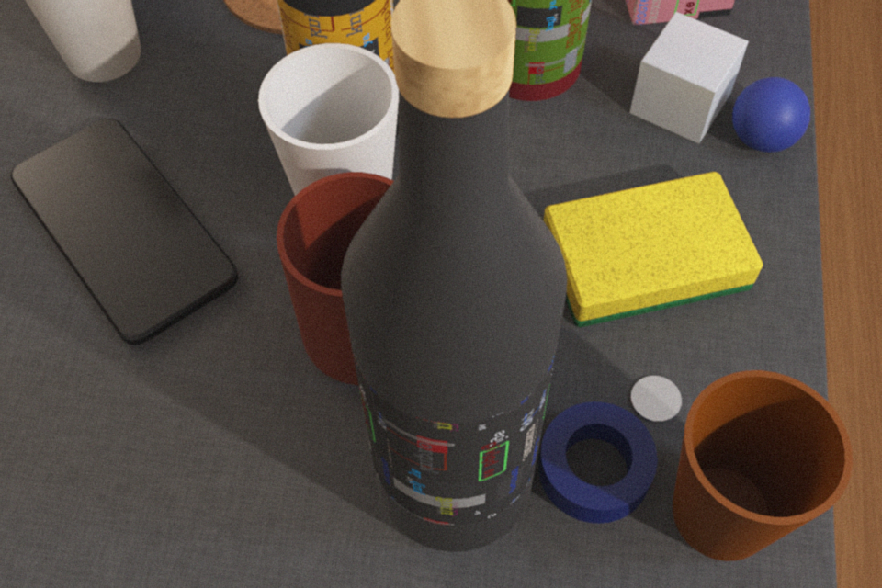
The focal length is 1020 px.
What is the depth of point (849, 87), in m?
1.74
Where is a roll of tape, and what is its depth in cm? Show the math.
Location: (607, 430)
Opposite edges: (583, 520), (612, 404)
Apparent size = √((612 - 583)² + (520 - 404)²) = 120 px
True size ≈ 5.8 cm
Distance = focal length × true size / apparent size = 1020 × 5.8 / 120 = 49.3 cm
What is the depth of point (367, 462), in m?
0.51
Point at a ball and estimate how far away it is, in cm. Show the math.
Location: (771, 114)
Opposite edges: (745, 88), (797, 140)
Apparent size = √((797 - 745)² + (140 - 88)²) = 74 px
True size ≈ 4.2 cm
Distance = focal length × true size / apparent size = 1020 × 4.2 / 74 = 57.9 cm
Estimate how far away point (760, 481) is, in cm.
49.1
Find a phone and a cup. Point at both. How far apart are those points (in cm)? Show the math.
Phone: at (124, 231), depth ≈ 57.2 cm
Cup: at (757, 463), depth ≈ 48.5 cm
Offset across the image ≈ 34.6 cm
Depth offset = 57.2 - 48.5 = 8.7 cm
Straight-line distance = √(offset across the image² + depth offset²) = √(34.6² + 8.7²) = 35.7 cm
